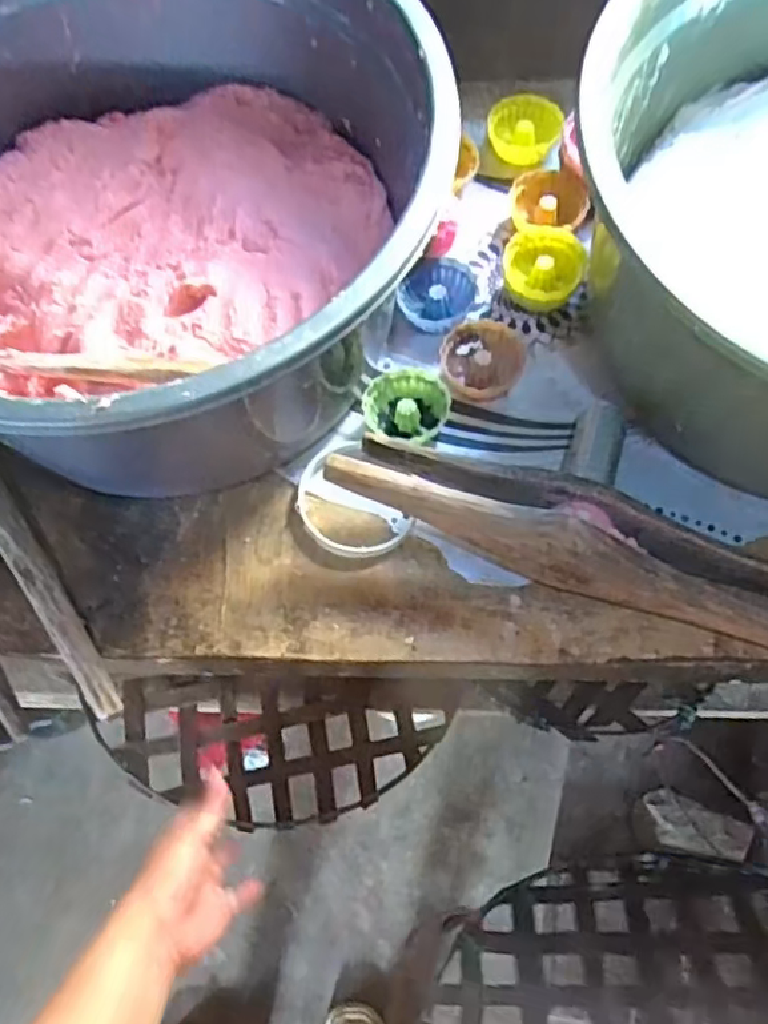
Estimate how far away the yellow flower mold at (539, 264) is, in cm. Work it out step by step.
Edge pixels: (544, 226), (544, 313)
Real size ≈ 6.8 cm
Size in the image = 313 − 226 = 87 px
Focal length ≈ 790 px
Distance = focal length × real size / size in the image = 790 × 6.8 / 87 = 61.7 cm
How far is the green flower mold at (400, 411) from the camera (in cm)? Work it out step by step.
Edge pixels: (360, 402), (451, 402)
Real size ≈ 6.7 cm
Size in the image = 451 − 360 = 91 px
Distance = focal length × real size / size in the image = 790 × 6.7 / 91 = 58.2 cm
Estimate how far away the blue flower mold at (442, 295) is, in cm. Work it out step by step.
Edge pixels: (396, 295), (477, 295)
Real size ≈ 6.4 cm
Size in the image = 477 − 396 = 81 px
Distance = focal length × real size / size in the image = 790 × 6.4 / 81 = 62.4 cm
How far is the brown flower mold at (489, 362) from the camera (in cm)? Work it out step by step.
Edge pixels: (439, 361), (526, 361)
Real size ≈ 6.5 cm
Size in the image = 526 − 439 = 87 px
Distance = focal length × real size / size in the image = 790 × 6.5 / 87 = 59.0 cm
